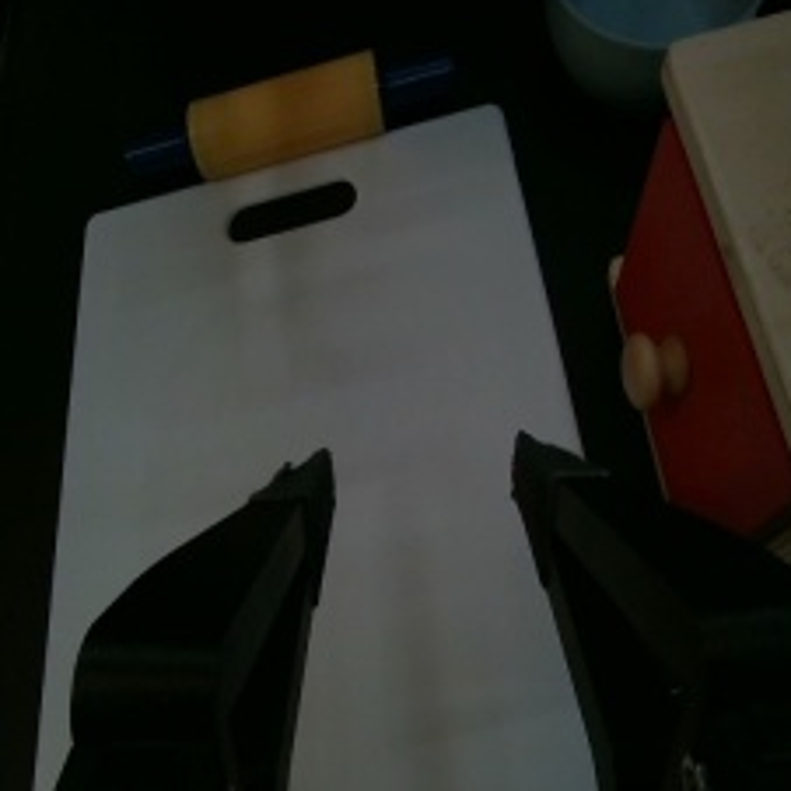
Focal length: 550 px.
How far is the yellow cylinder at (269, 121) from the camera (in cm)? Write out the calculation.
True size ≈ 10.9 cm
Endpoints: (190, 144), (375, 91)
Apparent size = √((375 − 190)² + (144 − 91)²) = 192 px
Distance = focal length × true size / apparent size = 550 × 10.9 / 192 = 31.2 cm
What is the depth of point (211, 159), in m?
0.319
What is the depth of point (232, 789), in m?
0.082
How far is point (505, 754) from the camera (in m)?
0.220
